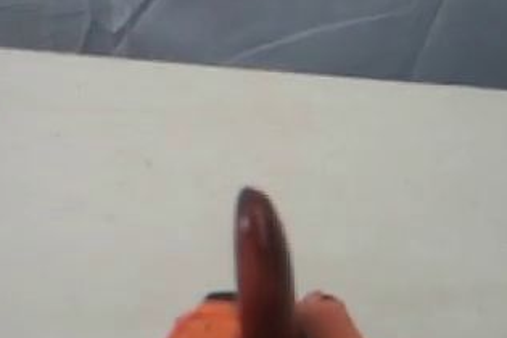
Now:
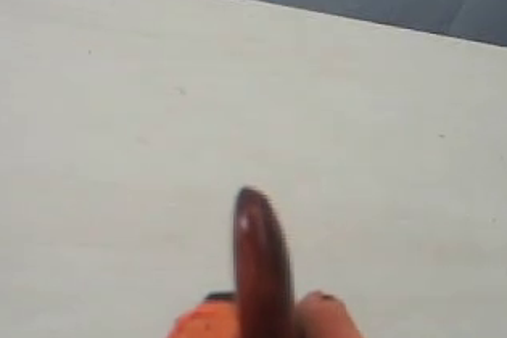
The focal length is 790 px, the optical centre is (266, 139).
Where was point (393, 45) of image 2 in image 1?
[355, 96]
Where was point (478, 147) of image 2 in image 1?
[446, 186]
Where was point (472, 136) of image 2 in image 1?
[439, 176]
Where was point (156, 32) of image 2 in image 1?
[124, 107]
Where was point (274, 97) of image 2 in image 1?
[243, 158]
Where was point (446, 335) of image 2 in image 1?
out of view
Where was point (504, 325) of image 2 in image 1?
out of view
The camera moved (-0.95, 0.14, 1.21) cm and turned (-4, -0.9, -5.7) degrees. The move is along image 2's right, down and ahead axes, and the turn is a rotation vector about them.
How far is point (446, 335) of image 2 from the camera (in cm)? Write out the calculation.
In image 1: out of view, so can't triangulate
Depth by eye ≈ 32.9 cm
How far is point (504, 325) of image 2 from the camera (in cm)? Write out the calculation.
In image 1: out of view, so can't triangulate
Depth by eye ≈ 34.3 cm
